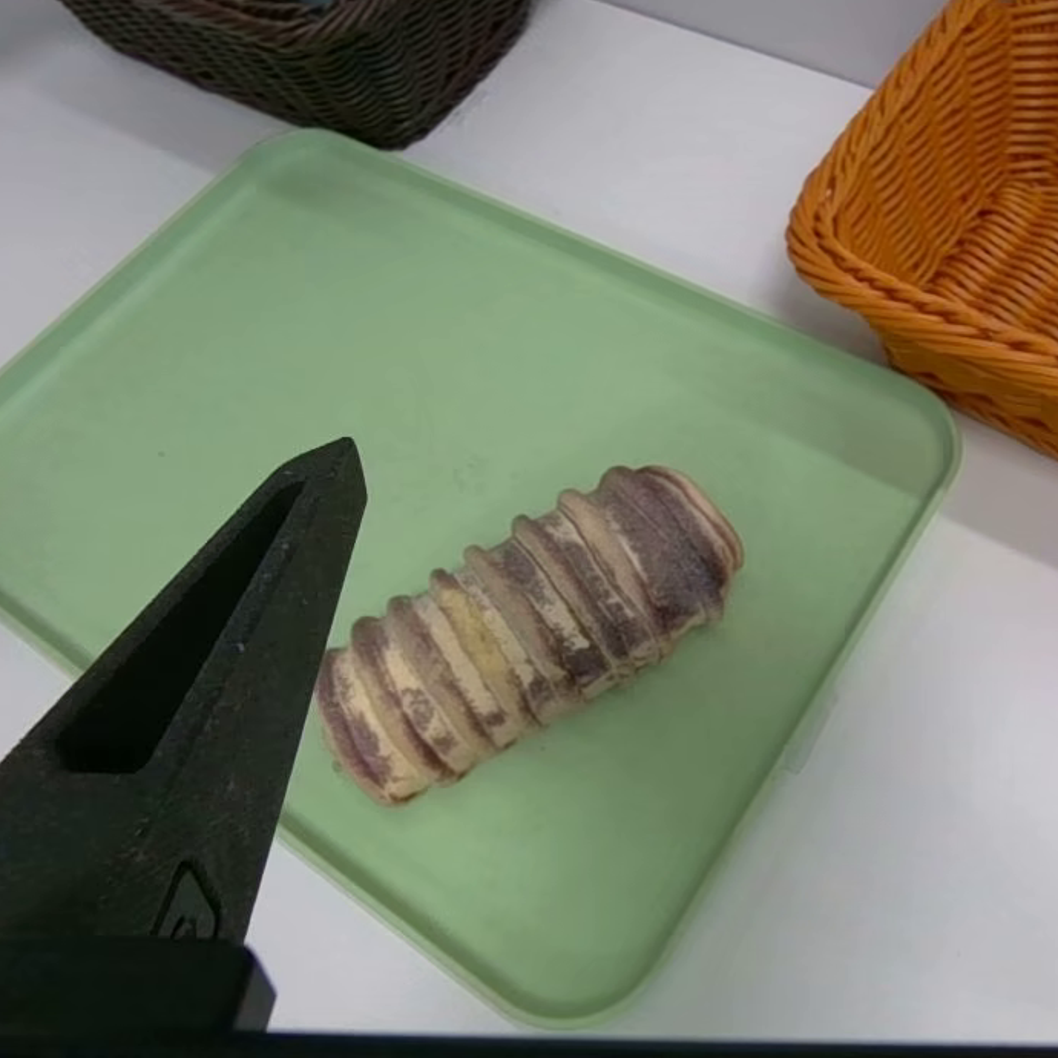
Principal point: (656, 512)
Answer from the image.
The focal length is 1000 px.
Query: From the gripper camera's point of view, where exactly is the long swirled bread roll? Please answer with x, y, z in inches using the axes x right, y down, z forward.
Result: (-1.2, 1.2, 12.8)
